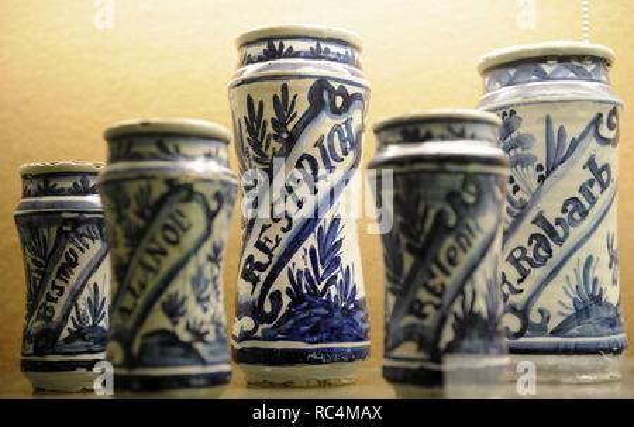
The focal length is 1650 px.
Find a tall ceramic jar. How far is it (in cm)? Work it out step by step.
Pixel: (300, 205)
Endpoints: (297, 27), (300, 382)
Span in pixels = √((300 - 297)² + (382 - 27)²) = 355 px
Actual span ≈ 28.0 cm
Distance = focal length · actual span / span in pixels = 1650 · 28.0 / 355 = 130.1 cm
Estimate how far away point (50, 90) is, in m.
1.55
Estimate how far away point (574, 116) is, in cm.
127.3
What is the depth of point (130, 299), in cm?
112.0
